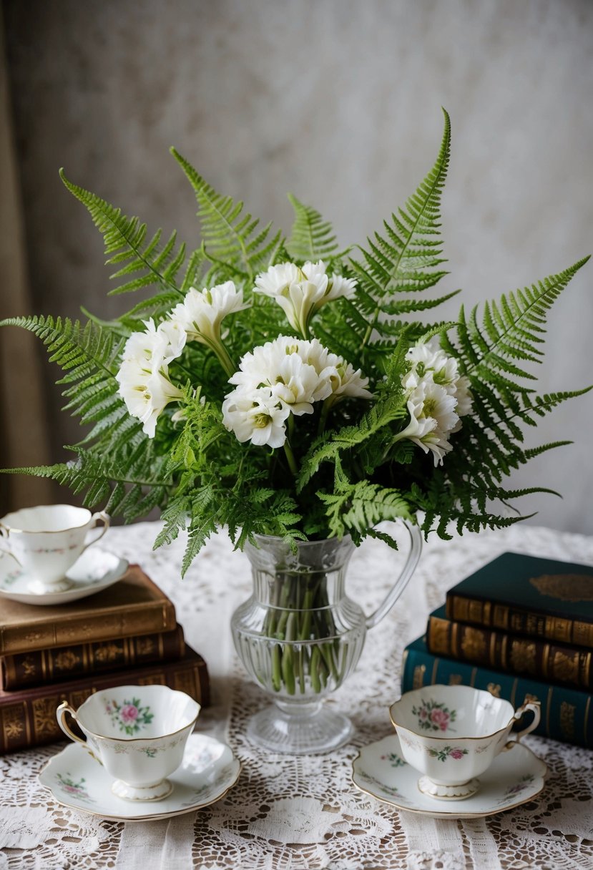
Kindly provide the distance between the antique hardcover book located at column 509, row 651 and the saucer located at column 187, row 781. Report lengths in inches. 11.0 inches
Kindly provide the distance between the clear glass vase located at column 305, row 639 and the green fern frond located at column 408, row 242. Report lengths in inches. 12.3 inches
Kindly provide the distance between the vase pedestal foot located at column 299, row 728 and the white teacup with pink rose located at column 456, row 734. Report lengths in inches. 5.4 inches
Teleop here, how wide is the white teacup with pink rose located at column 456, row 734 so I can set the jaws in inches? 3.2 inches
Distance of the clear glass vase located at column 305, row 639 from the lens in inches? 40.0 inches
